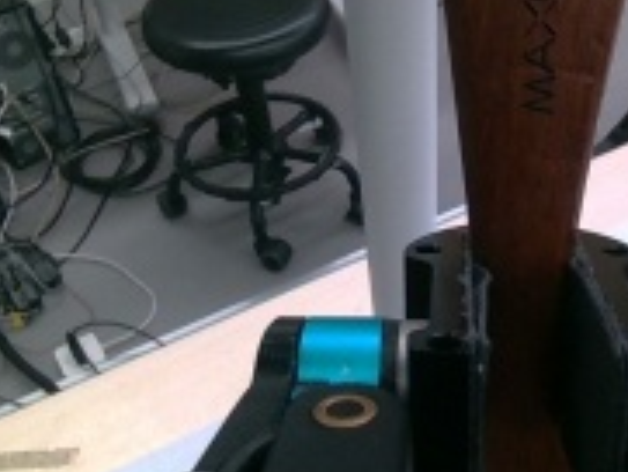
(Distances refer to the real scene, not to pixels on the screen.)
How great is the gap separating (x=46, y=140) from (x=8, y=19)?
26.0cm

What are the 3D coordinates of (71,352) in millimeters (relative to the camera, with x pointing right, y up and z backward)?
(-409, -201, -1379)

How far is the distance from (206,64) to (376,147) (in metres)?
1.08

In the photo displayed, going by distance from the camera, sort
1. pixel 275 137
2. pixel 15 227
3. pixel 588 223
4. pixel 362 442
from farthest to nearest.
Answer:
pixel 15 227
pixel 275 137
pixel 588 223
pixel 362 442

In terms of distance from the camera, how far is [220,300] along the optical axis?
56.51 inches

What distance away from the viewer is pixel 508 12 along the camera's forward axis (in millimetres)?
72

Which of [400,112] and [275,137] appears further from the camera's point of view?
[275,137]

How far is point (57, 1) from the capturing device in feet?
6.93

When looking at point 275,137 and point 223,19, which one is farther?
point 275,137

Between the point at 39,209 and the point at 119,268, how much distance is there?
0.25m

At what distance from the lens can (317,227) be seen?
60.71 inches

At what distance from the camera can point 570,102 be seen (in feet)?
0.25

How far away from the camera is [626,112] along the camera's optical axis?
67.16 inches

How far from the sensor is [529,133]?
77mm

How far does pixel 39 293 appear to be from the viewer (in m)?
1.44

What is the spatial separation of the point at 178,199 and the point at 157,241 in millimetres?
94

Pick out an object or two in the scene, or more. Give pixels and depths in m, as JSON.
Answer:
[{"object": "spoon", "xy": [539, 102], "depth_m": 0.075}]

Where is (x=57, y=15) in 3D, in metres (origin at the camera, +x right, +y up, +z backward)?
(-0.649, 0.569, -2.102)
